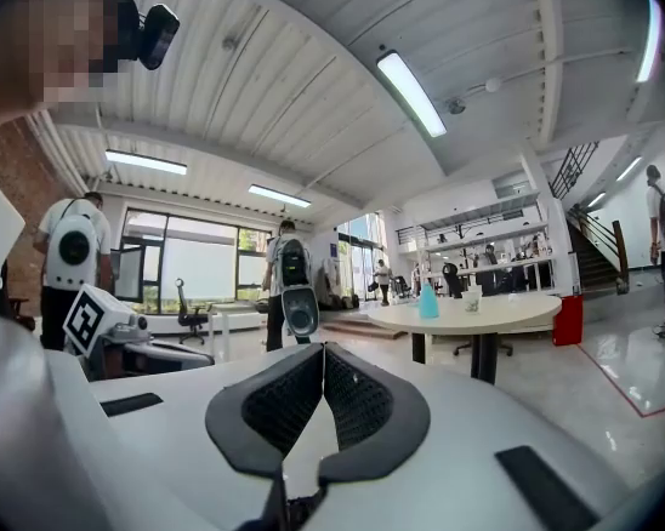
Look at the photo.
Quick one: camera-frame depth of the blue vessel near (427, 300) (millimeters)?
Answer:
723 mm.
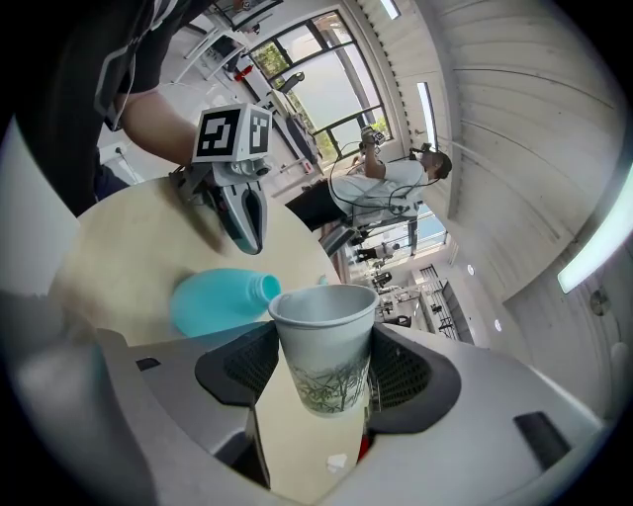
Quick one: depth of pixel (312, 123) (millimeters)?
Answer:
3023 mm.
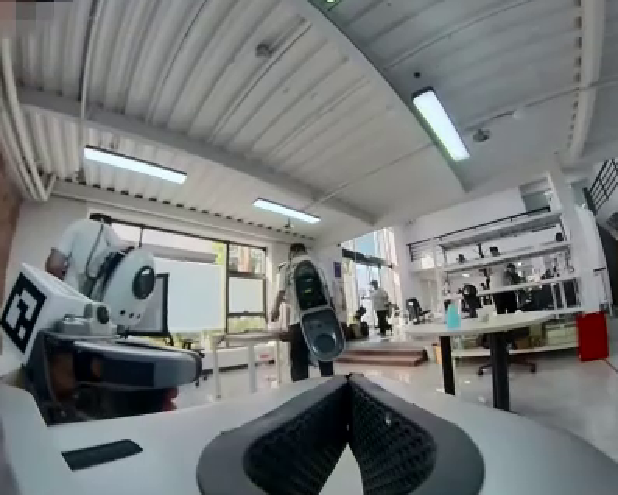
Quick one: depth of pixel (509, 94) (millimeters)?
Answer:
1706 mm.
